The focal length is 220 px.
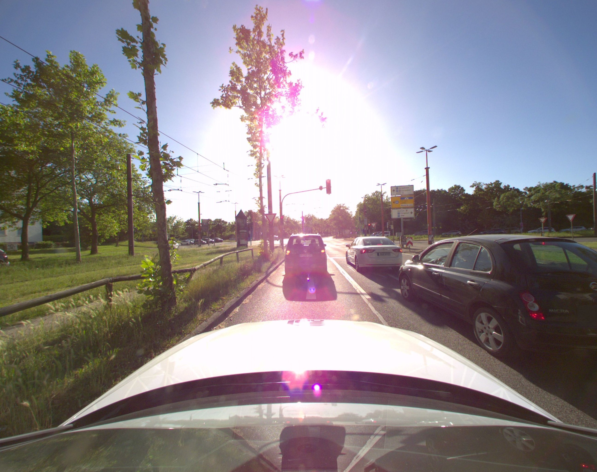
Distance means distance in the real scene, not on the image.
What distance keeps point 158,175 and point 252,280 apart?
387 centimetres

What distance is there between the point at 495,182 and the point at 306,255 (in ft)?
260

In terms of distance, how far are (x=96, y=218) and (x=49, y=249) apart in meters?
10.3

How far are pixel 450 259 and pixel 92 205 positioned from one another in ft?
122

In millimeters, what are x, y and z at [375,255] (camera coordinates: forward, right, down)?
(8743, 2832, 798)

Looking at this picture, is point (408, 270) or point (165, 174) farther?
point (408, 270)

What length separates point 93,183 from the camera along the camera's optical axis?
29280mm

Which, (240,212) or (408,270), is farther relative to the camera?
(240,212)

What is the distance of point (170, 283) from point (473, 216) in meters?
76.9

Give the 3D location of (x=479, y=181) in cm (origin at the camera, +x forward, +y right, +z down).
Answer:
(6329, 5013, -1472)

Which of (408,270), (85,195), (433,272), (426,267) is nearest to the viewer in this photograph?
(433,272)

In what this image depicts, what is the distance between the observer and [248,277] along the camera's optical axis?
24.4 ft

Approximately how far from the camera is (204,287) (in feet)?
17.6

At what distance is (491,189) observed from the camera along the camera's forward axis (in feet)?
198

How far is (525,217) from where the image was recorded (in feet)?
185

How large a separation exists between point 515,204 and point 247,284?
56.5 metres

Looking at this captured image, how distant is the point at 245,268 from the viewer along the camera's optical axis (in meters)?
8.66

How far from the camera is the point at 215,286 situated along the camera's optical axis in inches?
228

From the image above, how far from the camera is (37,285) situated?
22.5 feet

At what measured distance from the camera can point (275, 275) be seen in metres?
8.62

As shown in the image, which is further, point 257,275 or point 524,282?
point 257,275

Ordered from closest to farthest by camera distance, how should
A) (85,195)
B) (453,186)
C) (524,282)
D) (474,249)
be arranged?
(524,282), (474,249), (85,195), (453,186)

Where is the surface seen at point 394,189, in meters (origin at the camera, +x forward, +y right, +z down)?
(22.71, 9.38, -4.51)
